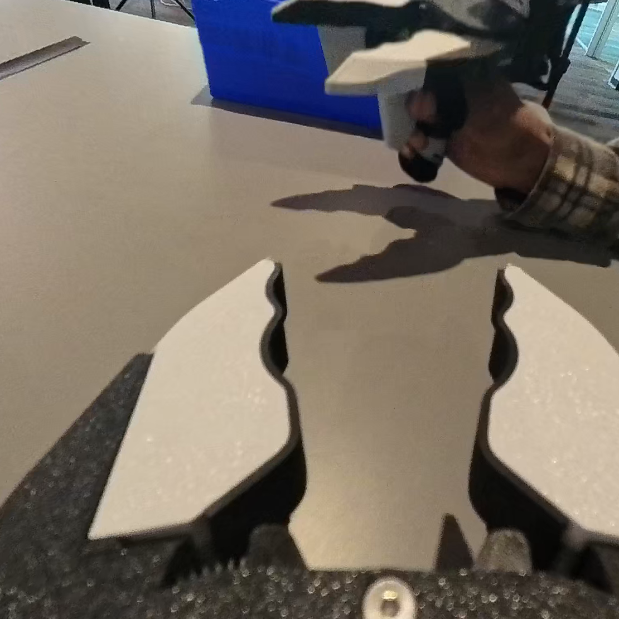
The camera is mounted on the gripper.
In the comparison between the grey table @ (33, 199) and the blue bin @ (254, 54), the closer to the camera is the grey table.
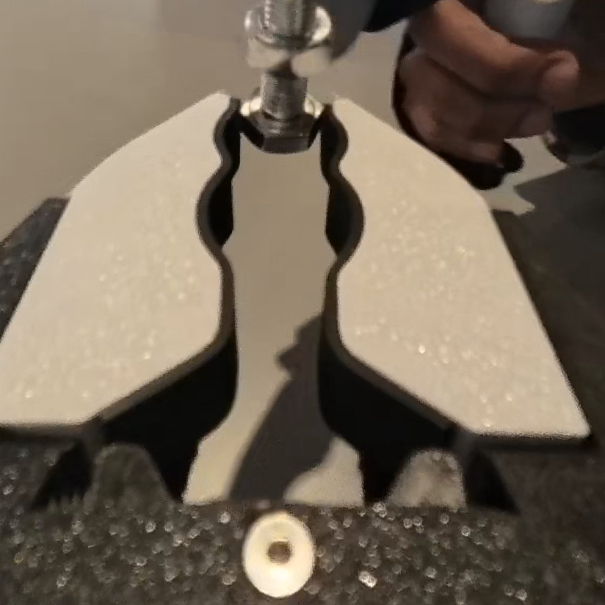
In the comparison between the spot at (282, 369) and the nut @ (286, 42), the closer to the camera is the nut @ (286, 42).
